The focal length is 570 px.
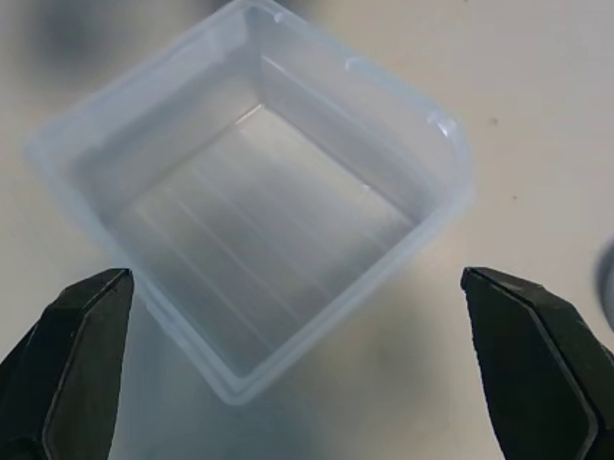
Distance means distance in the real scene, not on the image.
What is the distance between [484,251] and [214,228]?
9.1 cm

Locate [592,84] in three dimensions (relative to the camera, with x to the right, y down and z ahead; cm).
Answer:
(10.9, -5.5, 23.0)

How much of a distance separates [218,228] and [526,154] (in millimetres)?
113

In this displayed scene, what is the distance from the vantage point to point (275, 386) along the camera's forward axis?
0.170 m

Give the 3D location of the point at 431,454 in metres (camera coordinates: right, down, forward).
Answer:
(0.034, 0.062, 0.157)

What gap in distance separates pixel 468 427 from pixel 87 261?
134 millimetres

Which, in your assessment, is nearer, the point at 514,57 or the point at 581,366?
the point at 581,366

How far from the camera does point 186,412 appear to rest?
6.54 inches

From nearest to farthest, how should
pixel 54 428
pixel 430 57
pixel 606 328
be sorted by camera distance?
pixel 54 428 < pixel 606 328 < pixel 430 57

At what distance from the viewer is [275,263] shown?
0.191 meters

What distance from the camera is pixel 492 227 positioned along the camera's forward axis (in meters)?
0.197

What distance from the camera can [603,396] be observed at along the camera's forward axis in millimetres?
82

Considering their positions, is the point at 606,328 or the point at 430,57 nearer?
the point at 606,328

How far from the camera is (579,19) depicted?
250 mm

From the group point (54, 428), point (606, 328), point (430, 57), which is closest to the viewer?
point (54, 428)

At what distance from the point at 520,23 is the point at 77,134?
0.612ft

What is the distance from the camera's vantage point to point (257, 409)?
0.545ft

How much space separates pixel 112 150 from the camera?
0.207 m

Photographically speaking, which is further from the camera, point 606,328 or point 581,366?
point 606,328

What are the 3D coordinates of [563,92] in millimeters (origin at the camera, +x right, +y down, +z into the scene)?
(98, -52, 229)

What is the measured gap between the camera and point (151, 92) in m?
0.211

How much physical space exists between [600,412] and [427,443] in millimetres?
87

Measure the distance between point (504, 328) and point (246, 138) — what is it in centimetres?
14.2
